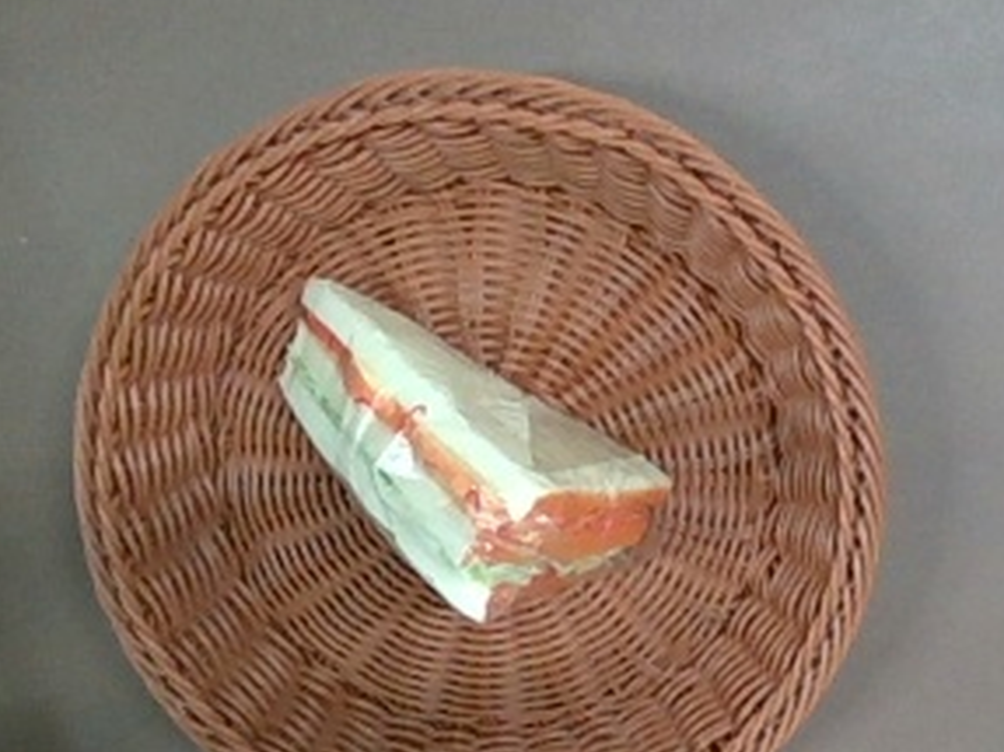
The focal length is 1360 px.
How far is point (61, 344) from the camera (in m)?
0.53
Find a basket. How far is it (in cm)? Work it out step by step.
Location: (554, 229)
Edges: (78, 468), (883, 468)
Size in pixels = 883 − 78 = 805 px
True size ≈ 28.9 cm
Depth = focal length × true size ÷ size in pixels = 1360 × 28.9 ÷ 805 = 48.8 cm
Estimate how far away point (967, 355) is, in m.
0.53
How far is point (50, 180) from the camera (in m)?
0.52
